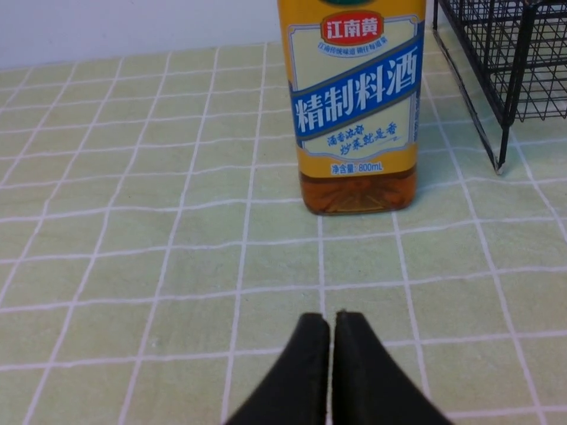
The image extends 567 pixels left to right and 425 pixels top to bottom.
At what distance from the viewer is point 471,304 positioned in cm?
28.9

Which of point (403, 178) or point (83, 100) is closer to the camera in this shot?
point (403, 178)

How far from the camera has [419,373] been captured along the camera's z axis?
26.0 centimetres

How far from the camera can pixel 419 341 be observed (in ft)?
0.90

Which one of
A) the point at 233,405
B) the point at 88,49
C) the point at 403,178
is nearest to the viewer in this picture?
the point at 233,405

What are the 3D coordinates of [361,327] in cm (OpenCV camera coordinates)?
(1.5, 2.3, 10.4)

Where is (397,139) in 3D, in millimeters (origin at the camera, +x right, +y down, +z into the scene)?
(69, -45, 319)

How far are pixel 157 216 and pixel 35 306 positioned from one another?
0.09 metres

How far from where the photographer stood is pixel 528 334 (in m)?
0.27

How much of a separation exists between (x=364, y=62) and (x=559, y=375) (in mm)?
188

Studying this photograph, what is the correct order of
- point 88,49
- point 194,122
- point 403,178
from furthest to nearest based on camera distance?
point 88,49
point 194,122
point 403,178

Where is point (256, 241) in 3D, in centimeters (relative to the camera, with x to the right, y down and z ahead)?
(-1.7, 1.9, 34.8)

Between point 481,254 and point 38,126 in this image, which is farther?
point 38,126

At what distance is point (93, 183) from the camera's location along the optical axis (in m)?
0.42

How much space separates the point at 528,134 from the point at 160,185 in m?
0.28

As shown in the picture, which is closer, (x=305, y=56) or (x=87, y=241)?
(x=305, y=56)

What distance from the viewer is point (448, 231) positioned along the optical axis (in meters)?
0.33

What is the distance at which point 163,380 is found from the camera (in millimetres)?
277

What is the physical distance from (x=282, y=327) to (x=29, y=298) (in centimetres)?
15.7

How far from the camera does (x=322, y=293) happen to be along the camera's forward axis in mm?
307

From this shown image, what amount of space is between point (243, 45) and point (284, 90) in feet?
0.37

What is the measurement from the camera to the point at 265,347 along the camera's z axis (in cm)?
28.4
